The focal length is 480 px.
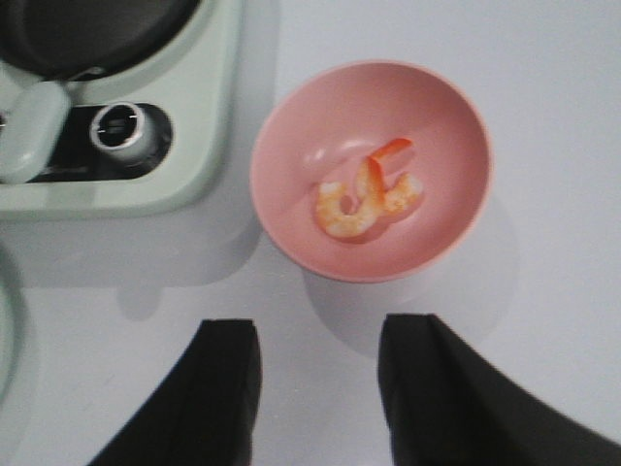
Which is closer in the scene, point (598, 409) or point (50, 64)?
point (598, 409)

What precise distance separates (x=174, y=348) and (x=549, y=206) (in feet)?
0.838

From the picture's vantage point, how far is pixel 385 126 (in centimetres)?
31.0

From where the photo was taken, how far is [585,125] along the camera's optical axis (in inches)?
12.27

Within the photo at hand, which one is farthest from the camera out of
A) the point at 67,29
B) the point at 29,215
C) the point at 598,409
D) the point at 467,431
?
the point at 67,29

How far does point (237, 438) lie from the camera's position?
0.252ft

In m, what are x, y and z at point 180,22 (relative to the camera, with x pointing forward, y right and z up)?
(0.310, -0.082, 0.128)

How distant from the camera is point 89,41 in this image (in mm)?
324

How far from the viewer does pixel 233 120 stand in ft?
1.171

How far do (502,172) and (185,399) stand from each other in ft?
0.917

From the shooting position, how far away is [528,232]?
298 mm

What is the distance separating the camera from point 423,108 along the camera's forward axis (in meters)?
0.292

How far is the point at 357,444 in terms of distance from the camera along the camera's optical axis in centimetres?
27.9

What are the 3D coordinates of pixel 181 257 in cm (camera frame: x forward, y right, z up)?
(33.2, -8.7, -2.5)

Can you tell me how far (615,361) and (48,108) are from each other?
347 mm

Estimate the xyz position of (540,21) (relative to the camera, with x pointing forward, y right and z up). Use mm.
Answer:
(340, 164, 141)

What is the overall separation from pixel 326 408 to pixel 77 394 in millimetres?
164

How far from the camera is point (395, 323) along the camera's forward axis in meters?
0.108

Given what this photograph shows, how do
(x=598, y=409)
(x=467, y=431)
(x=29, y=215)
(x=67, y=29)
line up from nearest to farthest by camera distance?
(x=467, y=431) < (x=598, y=409) < (x=29, y=215) < (x=67, y=29)

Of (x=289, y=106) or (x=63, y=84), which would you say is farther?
(x=63, y=84)

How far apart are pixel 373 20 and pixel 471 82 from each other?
0.088 m

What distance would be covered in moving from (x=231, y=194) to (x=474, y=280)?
0.566 feet
